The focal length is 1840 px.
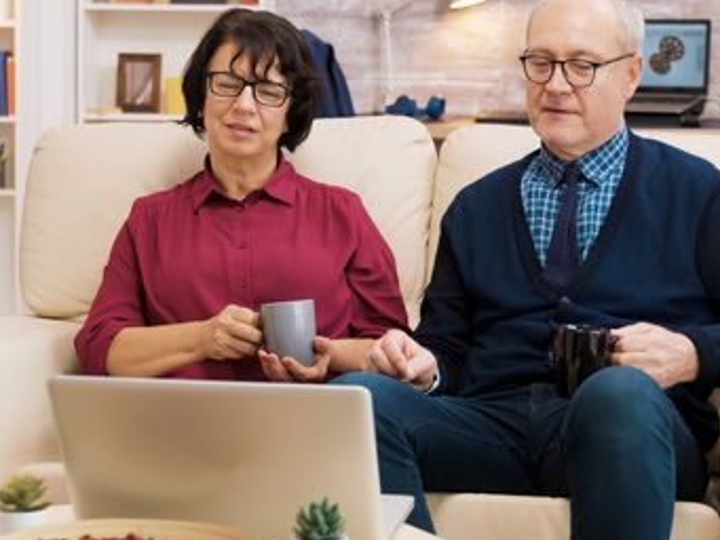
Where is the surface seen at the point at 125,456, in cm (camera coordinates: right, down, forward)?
(-25, 20, 194)

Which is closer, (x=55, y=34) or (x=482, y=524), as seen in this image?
(x=482, y=524)

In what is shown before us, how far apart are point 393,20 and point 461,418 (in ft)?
13.7

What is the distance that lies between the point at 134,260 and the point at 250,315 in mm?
370

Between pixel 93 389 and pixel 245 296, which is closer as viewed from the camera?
pixel 93 389

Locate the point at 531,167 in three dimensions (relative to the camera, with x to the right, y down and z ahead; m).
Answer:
(0.27, -0.16, 2.87)

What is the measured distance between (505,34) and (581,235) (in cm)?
392

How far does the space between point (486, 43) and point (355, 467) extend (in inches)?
193

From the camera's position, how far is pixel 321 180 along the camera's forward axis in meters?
3.06

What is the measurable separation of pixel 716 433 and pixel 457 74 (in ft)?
13.4

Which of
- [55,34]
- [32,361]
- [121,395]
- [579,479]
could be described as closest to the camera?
[121,395]

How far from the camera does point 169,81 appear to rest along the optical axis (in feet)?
21.9

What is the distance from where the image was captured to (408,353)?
2641 millimetres

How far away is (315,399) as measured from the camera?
1832 mm

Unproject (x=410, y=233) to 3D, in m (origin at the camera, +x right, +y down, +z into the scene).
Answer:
(0.08, -0.06, 3.06)

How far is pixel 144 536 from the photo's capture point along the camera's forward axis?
186 cm

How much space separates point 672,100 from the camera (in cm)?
625

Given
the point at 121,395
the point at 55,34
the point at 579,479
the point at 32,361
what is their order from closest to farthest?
the point at 121,395 → the point at 579,479 → the point at 32,361 → the point at 55,34

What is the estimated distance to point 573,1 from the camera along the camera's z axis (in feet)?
9.11

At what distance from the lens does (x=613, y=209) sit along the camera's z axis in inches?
108

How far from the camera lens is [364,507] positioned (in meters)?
1.89

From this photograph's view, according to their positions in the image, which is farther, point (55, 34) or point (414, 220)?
point (55, 34)

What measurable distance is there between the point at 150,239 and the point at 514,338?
1.98 feet
